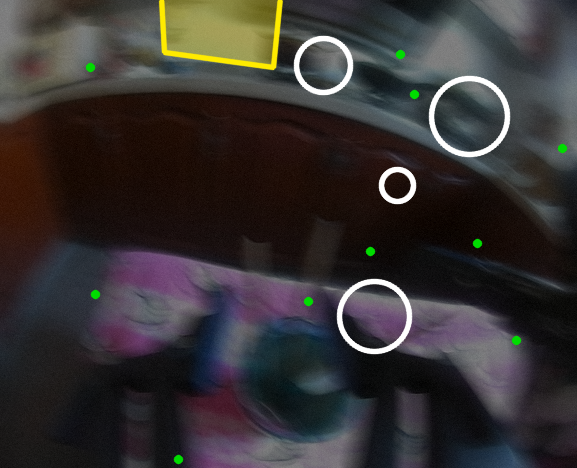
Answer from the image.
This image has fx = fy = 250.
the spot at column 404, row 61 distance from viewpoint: 98.3 centimeters
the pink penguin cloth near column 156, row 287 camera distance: 31.8 centimeters
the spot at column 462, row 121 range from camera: 101.6 centimeters
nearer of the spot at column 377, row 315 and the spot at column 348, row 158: the spot at column 377, row 315
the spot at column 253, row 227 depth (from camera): 97.0 centimeters
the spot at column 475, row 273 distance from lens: 10.1 centimeters
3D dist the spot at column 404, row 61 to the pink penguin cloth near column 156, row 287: 145.9 centimeters
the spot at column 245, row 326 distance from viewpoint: 33.1 centimeters
